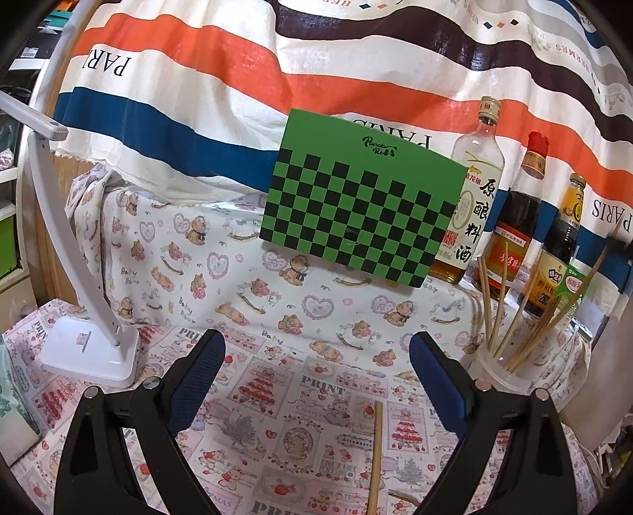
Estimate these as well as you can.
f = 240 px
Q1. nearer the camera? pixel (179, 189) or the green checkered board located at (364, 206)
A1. The green checkered board located at (364, 206)

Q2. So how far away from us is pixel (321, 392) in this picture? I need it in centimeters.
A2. Roughly 25.4 centimeters

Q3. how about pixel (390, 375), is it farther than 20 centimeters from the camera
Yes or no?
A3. Yes

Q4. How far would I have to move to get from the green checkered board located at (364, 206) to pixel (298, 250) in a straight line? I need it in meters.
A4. Roughly 0.076 meters

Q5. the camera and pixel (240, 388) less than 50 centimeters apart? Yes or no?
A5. Yes

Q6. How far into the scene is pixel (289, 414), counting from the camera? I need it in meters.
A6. Roughly 0.216 meters

